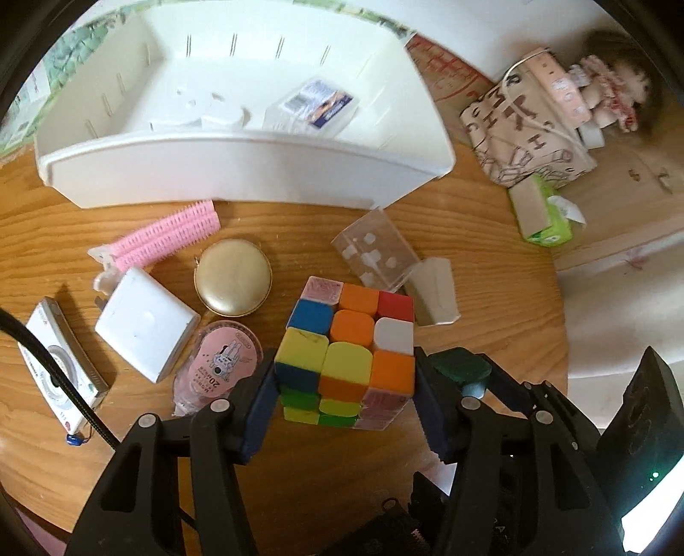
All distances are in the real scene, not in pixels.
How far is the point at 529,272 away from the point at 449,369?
29.7cm

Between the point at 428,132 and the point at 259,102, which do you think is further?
the point at 259,102

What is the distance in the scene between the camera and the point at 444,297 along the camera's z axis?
0.215m

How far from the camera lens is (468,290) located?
0.264 meters

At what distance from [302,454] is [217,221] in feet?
0.593

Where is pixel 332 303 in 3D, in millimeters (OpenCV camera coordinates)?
(-5, 8, 116)

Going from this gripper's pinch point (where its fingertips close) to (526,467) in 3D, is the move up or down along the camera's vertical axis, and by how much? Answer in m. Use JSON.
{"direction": "down", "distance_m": 0.018}

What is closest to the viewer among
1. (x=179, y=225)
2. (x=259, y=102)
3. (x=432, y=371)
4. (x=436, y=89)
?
(x=432, y=371)

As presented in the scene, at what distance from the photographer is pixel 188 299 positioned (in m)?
0.162

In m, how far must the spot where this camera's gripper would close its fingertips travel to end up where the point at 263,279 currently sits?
0.077

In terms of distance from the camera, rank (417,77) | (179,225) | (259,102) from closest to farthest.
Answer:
(179,225) < (417,77) < (259,102)

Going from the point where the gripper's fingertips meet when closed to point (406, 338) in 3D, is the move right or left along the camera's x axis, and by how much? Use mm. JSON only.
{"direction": "right", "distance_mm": 27}

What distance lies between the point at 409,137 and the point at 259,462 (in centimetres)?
29.2

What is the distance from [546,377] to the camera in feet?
1.016

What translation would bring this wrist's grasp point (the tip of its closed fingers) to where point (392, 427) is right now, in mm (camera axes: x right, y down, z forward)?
(42, 86, 68)

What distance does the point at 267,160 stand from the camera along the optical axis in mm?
137

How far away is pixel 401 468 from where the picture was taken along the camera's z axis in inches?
7.62

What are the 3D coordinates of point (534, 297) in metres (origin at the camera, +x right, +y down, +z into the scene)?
(0.295, 0.017, 0.326)

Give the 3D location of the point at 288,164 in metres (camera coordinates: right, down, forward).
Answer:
(-0.033, -0.073, 0.144)

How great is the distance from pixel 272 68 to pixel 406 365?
33.7 cm

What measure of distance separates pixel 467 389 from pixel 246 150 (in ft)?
0.613

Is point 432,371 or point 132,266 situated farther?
point 132,266

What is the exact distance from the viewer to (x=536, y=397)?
0.133 meters

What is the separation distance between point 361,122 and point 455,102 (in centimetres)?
22.5

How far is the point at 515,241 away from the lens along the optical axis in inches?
13.02

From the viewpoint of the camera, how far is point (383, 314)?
114mm

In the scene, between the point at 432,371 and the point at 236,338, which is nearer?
the point at 432,371
